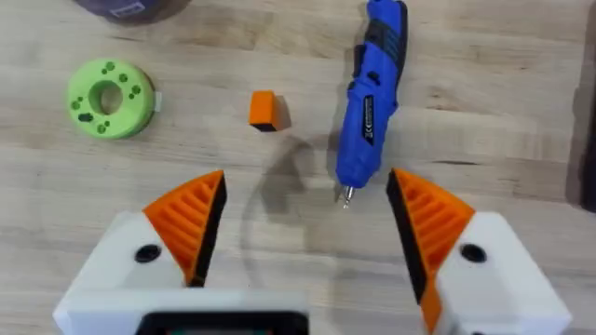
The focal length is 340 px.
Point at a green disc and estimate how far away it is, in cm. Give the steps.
Position in the image: (102, 73)
Edge pixels: (68, 99), (154, 99)
Apparent size = 154 - 68 = 86 px
Real size ≈ 9.0 cm
Distance = focal length × real size / apparent size = 340 × 9.0 / 86 = 35.6 cm
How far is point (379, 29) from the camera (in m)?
0.354
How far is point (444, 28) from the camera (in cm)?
38.8
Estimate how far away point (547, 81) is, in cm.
38.8
